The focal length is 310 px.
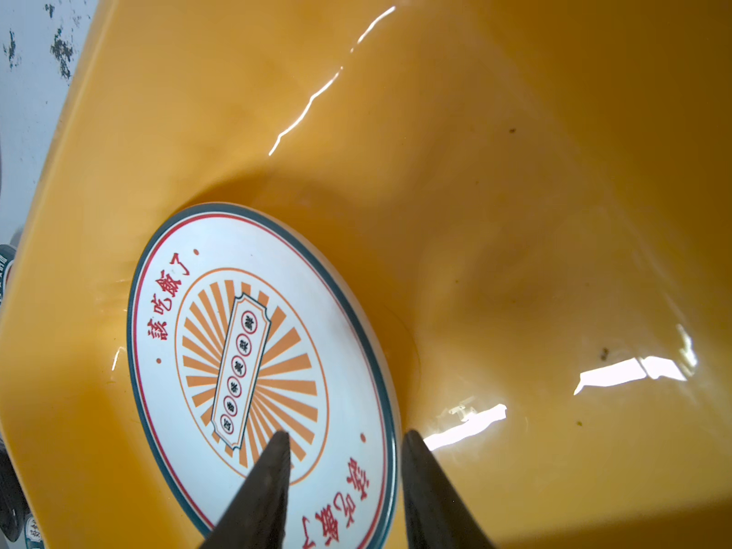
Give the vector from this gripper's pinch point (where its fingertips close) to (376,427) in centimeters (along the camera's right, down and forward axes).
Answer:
(1.1, 0.4, 2.1)

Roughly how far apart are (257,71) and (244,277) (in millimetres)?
84

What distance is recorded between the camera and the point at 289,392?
0.15 m

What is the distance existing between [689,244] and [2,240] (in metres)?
0.55

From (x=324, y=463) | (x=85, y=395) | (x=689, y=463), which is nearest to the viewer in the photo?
(x=689, y=463)

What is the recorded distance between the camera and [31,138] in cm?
25.2

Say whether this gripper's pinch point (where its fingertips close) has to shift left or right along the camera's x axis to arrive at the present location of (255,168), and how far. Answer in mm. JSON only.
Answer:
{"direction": "left", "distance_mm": 45}

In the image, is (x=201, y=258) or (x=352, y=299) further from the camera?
(x=201, y=258)

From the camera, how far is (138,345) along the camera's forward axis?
0.19 metres

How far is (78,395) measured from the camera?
0.22m

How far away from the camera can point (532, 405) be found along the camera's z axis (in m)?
0.12

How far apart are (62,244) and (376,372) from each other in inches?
6.23

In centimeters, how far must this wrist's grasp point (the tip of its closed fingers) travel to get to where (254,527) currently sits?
3.7

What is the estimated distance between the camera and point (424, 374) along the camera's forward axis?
0.13 metres

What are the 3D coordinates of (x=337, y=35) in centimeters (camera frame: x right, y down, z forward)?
(-1.1, -8.3, 11.3)

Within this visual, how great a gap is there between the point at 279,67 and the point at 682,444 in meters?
0.18

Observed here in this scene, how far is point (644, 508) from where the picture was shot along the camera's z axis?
108mm

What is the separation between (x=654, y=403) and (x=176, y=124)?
19.0cm

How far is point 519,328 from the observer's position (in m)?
0.11

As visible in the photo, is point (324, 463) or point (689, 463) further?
point (324, 463)

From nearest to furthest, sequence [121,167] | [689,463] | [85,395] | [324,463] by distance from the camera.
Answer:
[689,463] < [121,167] < [324,463] < [85,395]

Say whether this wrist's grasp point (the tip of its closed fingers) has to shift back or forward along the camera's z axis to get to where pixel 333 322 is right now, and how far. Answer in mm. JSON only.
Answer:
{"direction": "forward", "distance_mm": 25}

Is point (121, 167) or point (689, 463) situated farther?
point (121, 167)

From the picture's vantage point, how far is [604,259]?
0.324 ft

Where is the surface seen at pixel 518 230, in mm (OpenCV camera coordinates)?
(52, -14, 109)

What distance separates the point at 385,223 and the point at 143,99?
99 mm

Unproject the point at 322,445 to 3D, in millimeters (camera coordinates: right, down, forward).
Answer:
(-21, 75, 144)
